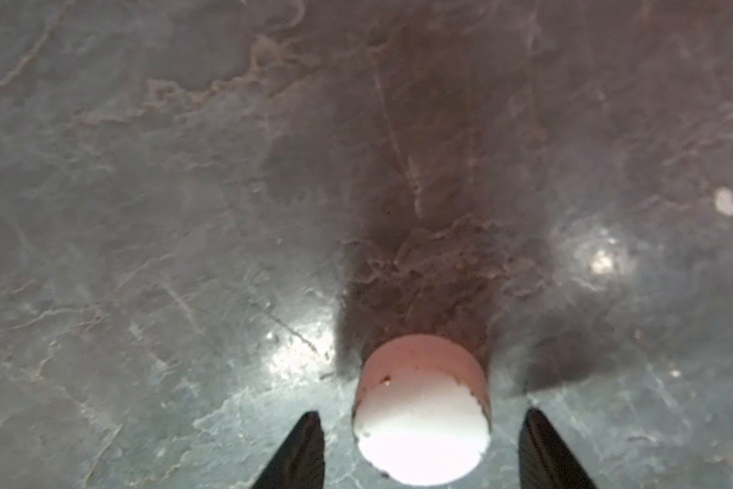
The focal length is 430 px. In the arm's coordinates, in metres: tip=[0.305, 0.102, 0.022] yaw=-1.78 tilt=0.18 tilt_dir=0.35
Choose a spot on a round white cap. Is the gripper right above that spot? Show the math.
Round white cap: pixel (421, 438)
Going straight down, the gripper lands at: (412, 432)
Gap right in the image ≈ 0.001 m
Gap up in the image ≈ -0.002 m
Image right, in the arm's axes = (cos(yaw), sin(yaw)) = (cos(-1.78), sin(-1.78)) = (-0.208, -0.978)
Image up, in the arm's axes = (-sin(yaw), cos(yaw)) = (0.978, -0.208)
Move = gap right × image right + gap up × image up = 0.001 × (-0.208, -0.978) + (-0.002) × (0.978, -0.208) = (-0.002, -0.001) m
New position = tip + move = (0.305, 0.102) + (-0.002, -0.001) = (0.303, 0.101) m
Length of the move = √((-0.002)² + (-0.001)²) = 0.002 m
Lined up (within 0.02 m)? 0.002 < 0.02, so yes
